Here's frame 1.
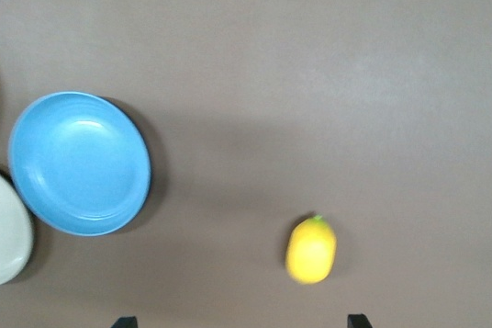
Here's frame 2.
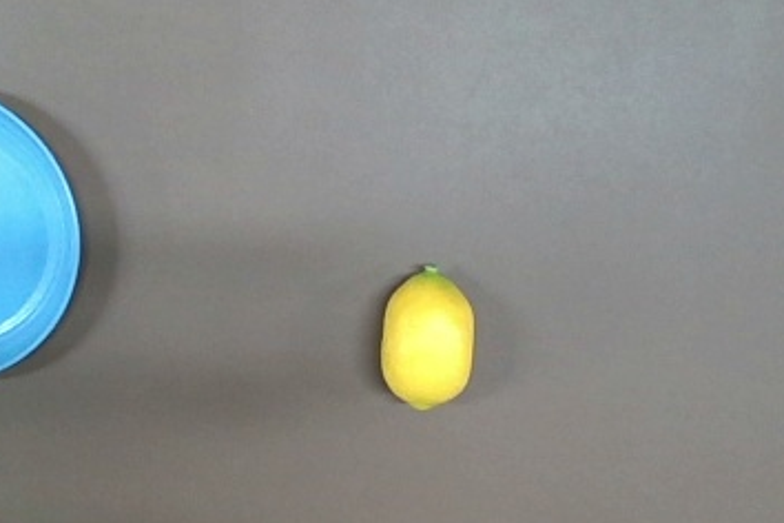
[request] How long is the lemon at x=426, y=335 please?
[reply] 9.0 cm.
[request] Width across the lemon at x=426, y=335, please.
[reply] 5.7 cm.
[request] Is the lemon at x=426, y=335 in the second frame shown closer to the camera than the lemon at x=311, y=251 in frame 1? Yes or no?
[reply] No.
